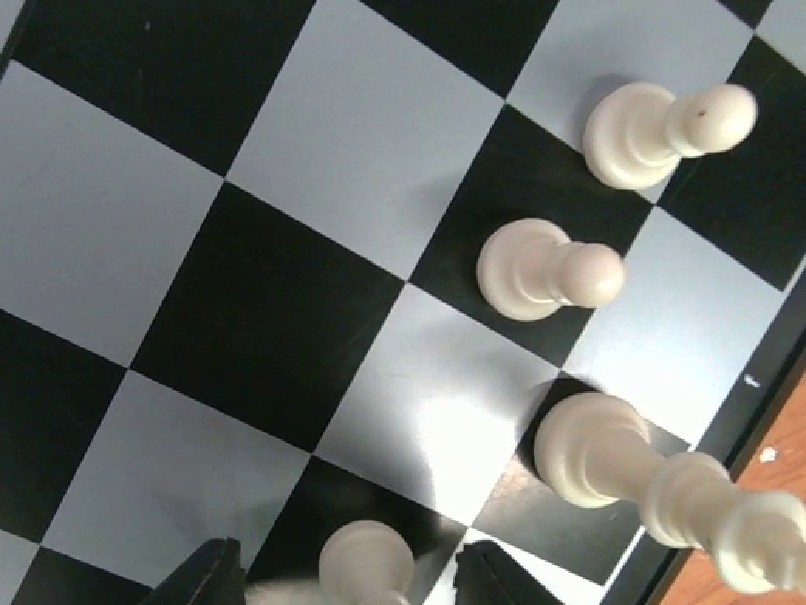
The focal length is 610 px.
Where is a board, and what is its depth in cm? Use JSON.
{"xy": [170, 225], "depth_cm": 8.8}
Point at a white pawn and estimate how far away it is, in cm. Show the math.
Location: (642, 130)
Opposite edges: (585, 160), (742, 86)
Size in pixels = sqrt((742 - 585)**2 + (160 - 86)**2) = 174 px
Actual size ~ 2.3 cm
Distance from the camera = focal length * actual size / size in pixels = 610 * 2.3 / 174 = 8.1 cm
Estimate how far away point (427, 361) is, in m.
0.099
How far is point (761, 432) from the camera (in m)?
0.114
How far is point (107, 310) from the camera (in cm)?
8.9
